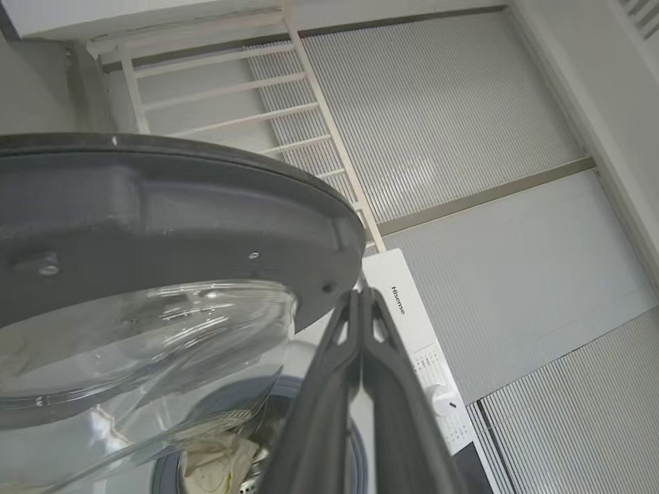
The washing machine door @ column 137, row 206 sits 0.15m from the camera.
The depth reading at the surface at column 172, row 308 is 0.20m.
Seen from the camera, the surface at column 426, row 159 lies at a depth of 1.46m.
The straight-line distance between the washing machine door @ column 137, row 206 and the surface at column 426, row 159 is 1.47m.
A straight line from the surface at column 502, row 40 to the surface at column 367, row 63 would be 0.75m long.
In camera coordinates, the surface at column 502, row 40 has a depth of 1.59m.
